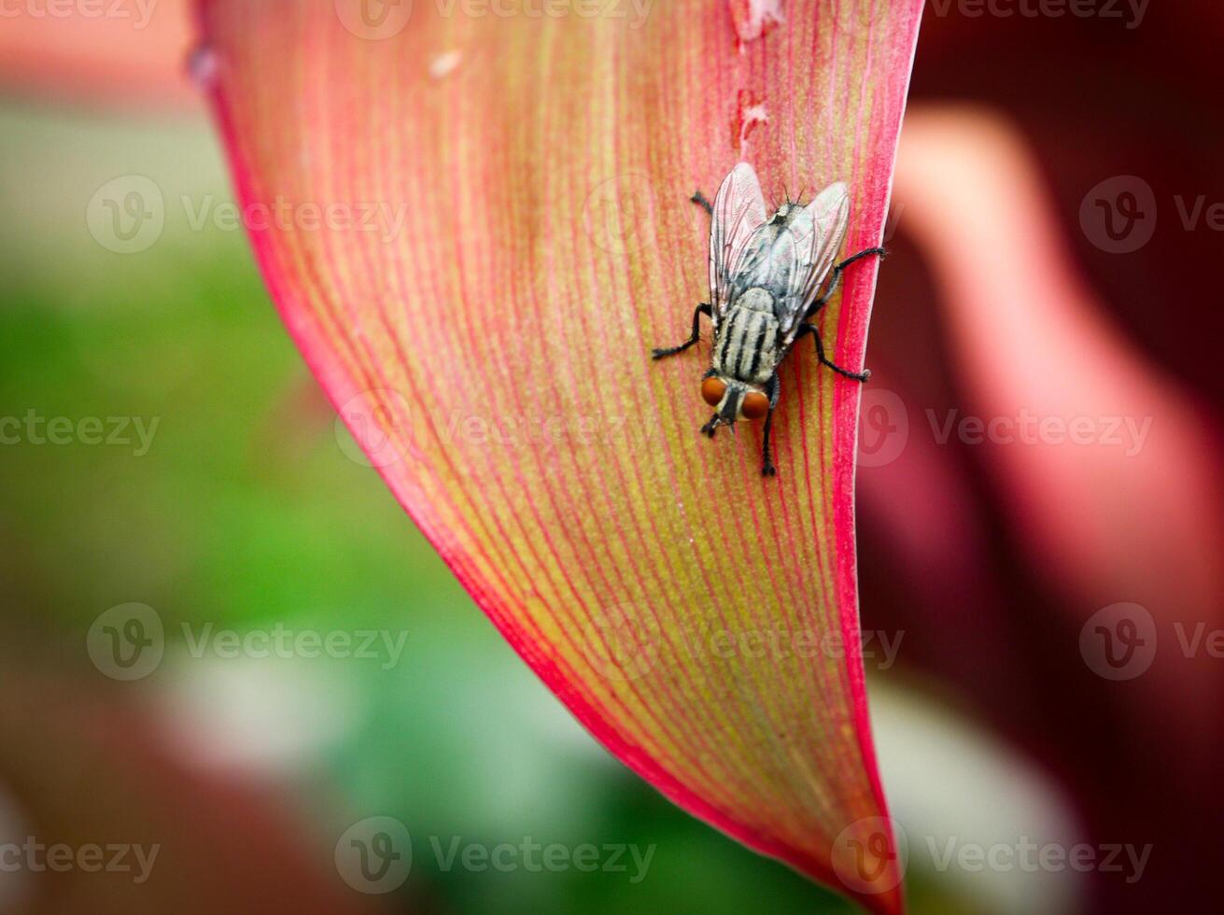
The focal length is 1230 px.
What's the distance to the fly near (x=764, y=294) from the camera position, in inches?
2.2 in
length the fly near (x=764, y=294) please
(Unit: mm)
12 mm
